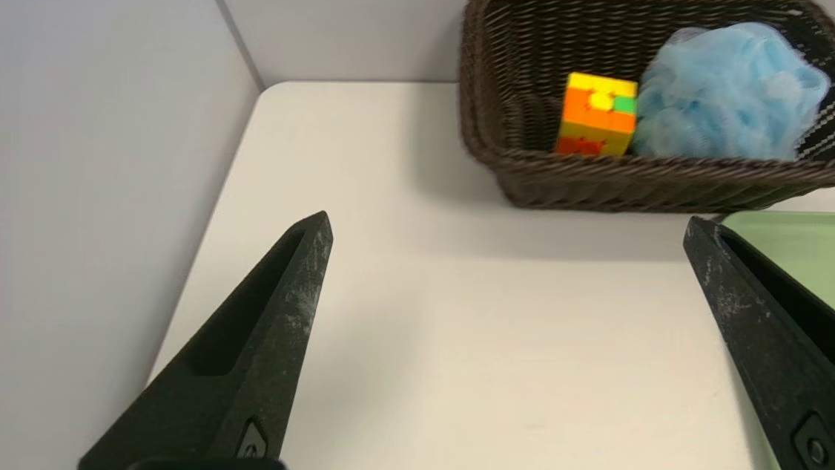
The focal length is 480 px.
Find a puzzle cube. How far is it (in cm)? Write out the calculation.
Pixel: (600, 104)
Edges: (563, 112), (635, 123)
Apparent size = √((635 - 563)² + (123 - 112)²) = 73 px
Actual size ≈ 5.6 cm
Distance = focal length · actual size / apparent size = 480 · 5.6 / 73 = 36.8 cm
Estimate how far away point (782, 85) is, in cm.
32.4
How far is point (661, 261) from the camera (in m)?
0.39
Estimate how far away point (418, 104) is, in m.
0.49
